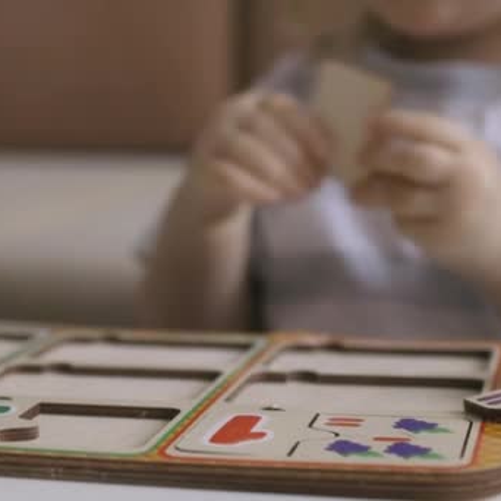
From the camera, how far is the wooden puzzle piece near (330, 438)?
about 56.8 centimetres
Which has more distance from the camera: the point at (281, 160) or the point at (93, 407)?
the point at (281, 160)
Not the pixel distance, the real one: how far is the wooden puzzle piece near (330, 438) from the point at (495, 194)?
about 27.4 centimetres
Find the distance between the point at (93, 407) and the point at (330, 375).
about 8.6 centimetres
